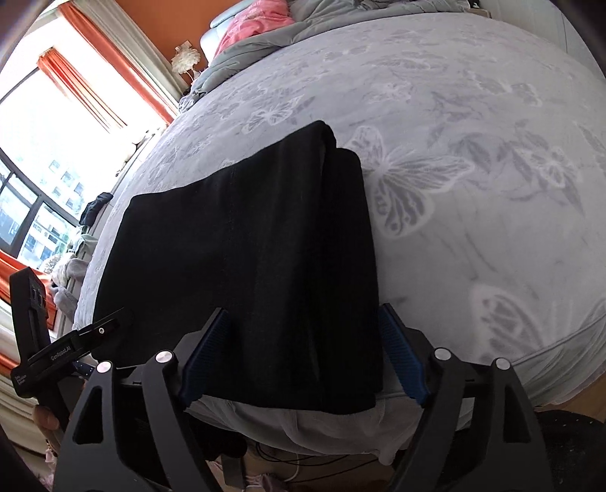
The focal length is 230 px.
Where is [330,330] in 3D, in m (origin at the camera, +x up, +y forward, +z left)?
(-0.042, 0.108, -0.014)

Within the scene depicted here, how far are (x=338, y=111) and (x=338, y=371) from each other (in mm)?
282

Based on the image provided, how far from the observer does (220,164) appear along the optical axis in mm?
321

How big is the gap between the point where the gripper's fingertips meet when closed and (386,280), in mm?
52

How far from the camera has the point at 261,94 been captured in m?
0.449

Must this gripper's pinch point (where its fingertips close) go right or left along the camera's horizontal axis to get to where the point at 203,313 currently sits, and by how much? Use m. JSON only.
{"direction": "left", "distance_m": 0.068}

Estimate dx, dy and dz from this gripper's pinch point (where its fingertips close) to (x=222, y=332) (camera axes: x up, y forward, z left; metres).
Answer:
(-0.007, -0.024, 0.040)

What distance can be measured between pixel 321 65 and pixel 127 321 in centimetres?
57.3

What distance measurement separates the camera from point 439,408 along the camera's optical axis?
0.148 ft

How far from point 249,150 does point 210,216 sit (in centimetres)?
16.3

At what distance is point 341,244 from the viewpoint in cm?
12.7

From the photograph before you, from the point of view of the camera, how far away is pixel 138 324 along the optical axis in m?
0.167

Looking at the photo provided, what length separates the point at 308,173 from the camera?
0.134m

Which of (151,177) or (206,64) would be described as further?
(206,64)

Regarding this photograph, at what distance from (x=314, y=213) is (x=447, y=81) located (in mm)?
287

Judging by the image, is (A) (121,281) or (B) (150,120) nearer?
(A) (121,281)

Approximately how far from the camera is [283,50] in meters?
0.788

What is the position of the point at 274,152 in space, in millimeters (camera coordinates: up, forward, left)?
(66, 157, 19)

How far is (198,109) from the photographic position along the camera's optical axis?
28.29 inches

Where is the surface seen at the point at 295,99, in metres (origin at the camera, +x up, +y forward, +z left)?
(0.244, 0.337, 0.009)

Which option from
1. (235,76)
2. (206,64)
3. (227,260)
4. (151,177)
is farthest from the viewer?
(206,64)

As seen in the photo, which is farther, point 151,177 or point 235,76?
point 235,76

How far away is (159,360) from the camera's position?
6.4 cm

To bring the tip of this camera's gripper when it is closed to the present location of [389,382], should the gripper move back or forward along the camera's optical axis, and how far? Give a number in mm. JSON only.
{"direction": "back", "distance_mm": 26}

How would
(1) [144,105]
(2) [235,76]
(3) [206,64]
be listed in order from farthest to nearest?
(3) [206,64]
(1) [144,105]
(2) [235,76]

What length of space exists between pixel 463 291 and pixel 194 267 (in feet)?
0.599

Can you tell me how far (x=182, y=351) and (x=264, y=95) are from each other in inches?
20.13
